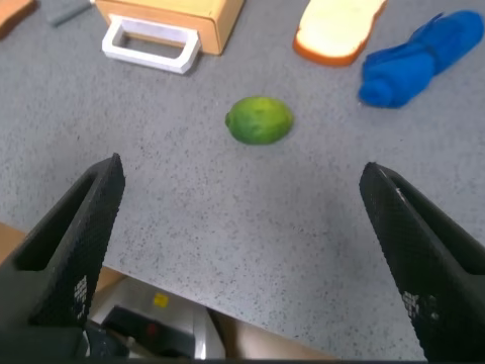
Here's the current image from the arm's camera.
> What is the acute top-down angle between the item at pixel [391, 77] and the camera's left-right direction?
about 33°
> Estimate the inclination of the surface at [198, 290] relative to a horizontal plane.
about 0°
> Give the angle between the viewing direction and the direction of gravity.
about 19°
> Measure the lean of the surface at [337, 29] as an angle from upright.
about 90°
